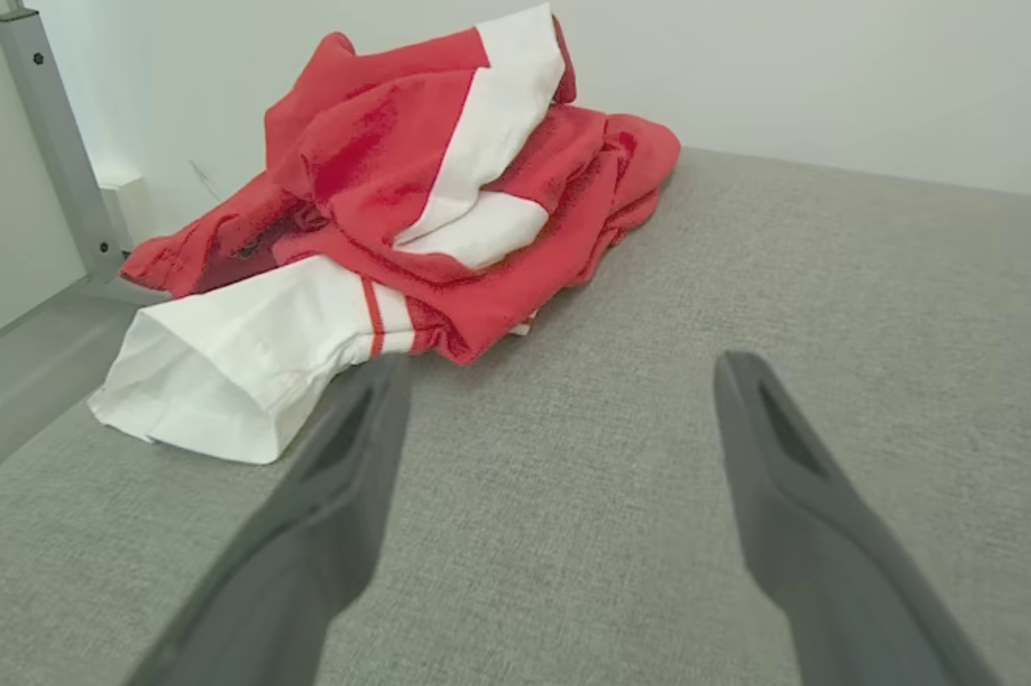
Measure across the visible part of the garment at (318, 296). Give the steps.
Physical span ≈ 22.3 cm
Edges: (173, 442), (565, 50)
Span in pixels = √((565 − 173)² + (442 − 50)²) = 554 px
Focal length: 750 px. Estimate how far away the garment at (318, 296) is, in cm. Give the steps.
Depth = focal length × physical span / span in pixels = 750 × 22.3 / 554 = 30.2 cm
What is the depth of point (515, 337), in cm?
31.4
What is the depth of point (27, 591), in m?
0.24
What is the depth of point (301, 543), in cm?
7.6
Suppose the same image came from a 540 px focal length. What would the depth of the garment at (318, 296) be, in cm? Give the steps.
Depth = focal length × physical span / span in pixels = 540 × 22.3 / 554 = 21.7 cm
